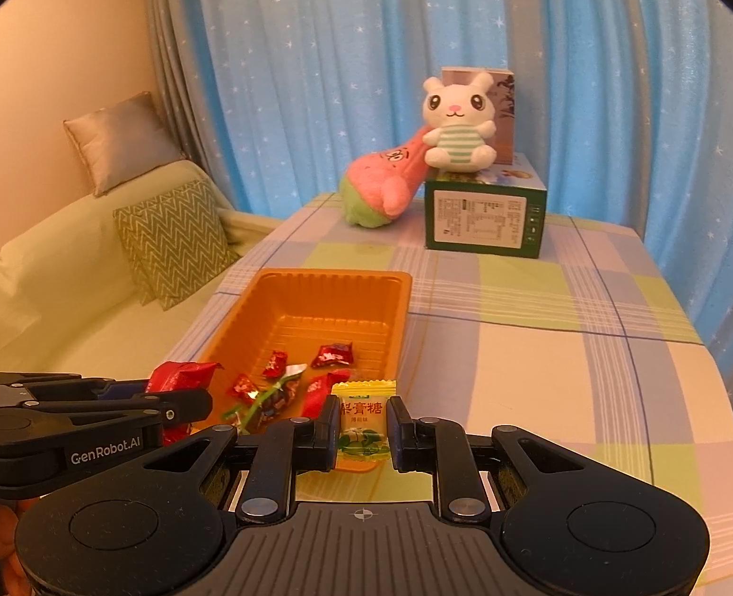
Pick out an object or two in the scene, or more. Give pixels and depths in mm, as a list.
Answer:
- yellow candy packet (363, 418): 130 mm
- red packet (184, 373): 183 mm
- green box (484, 219): 555 mm
- orange tray (335, 286): 467 mm

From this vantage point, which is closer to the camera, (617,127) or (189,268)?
(617,127)

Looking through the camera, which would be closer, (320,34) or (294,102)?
(320,34)

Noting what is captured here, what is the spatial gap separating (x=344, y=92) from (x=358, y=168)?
0.41 metres

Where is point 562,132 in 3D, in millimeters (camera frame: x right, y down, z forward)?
(462, -399, 681)

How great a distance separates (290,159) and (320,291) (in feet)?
3.06

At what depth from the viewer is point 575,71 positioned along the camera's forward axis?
1.926 ft

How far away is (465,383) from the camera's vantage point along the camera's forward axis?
1.249ft

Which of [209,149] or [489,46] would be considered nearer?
[489,46]

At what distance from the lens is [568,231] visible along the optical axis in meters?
0.65

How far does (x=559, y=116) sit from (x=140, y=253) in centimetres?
133.0

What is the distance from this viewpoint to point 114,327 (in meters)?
1.07

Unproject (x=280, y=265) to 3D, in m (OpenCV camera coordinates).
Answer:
(-0.152, -0.058, 0.613)

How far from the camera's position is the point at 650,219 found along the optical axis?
0.65 metres

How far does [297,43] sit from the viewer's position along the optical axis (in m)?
0.89

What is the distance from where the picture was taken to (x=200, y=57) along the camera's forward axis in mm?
1083

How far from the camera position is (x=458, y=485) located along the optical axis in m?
0.06

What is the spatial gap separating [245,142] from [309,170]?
1.086 feet
